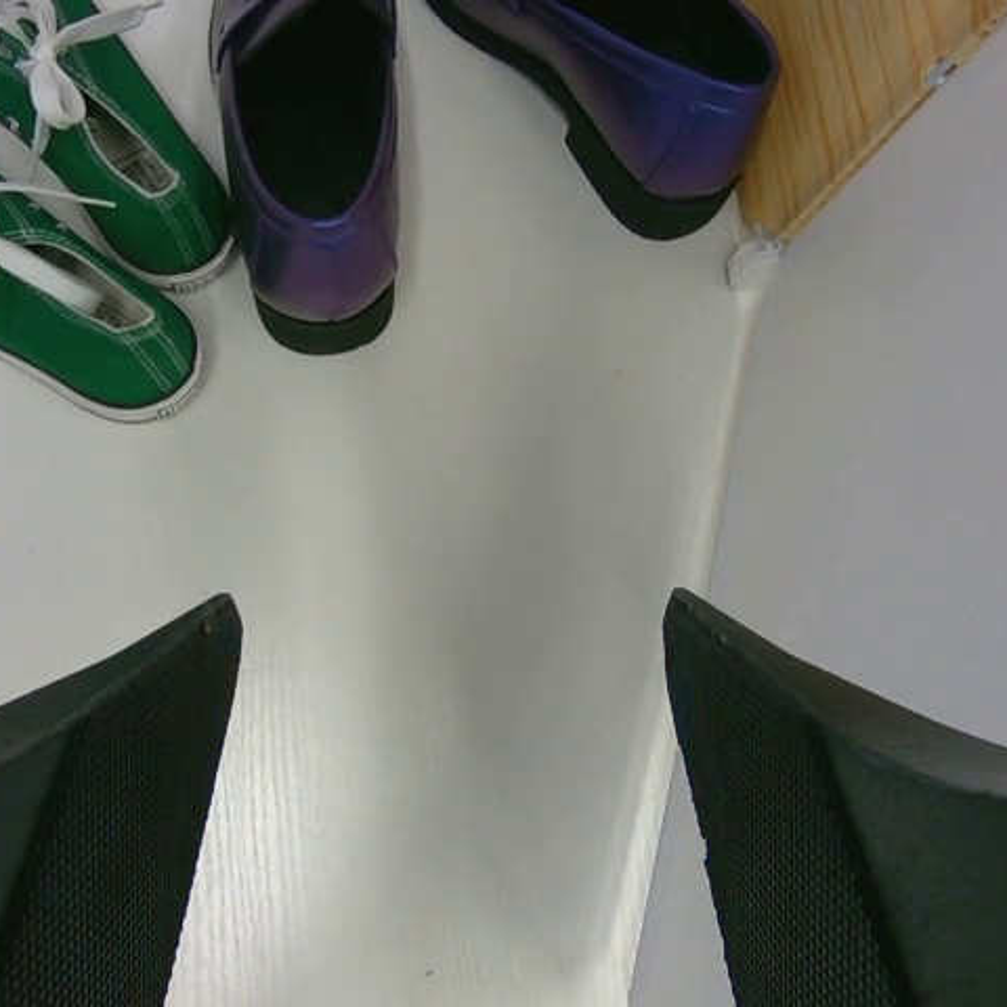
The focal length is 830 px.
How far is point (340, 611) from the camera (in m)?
0.407
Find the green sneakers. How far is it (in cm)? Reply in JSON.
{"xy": [3, 252], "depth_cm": 35.1}
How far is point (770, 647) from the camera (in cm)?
11.1
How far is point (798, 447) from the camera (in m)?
0.371
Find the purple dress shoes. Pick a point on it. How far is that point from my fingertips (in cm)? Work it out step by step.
Where the fingertips would meet: pixel (445, 610), depth: about 14.9 cm
Purple dress shoes: pixel (313, 168), depth: about 37.0 cm
Forward = object depth - fingertip depth = 37.0 - 14.9 = 22.1 cm
Right of the fingertips: about -6.2 cm
Down from the fingertips: about -17.1 cm
Total distance = sqrt(forward^2 + right^2 + down^2) = sqrt(22.1^2 + (-6.2)^2 + (-17.1)^2) = 28.6 cm
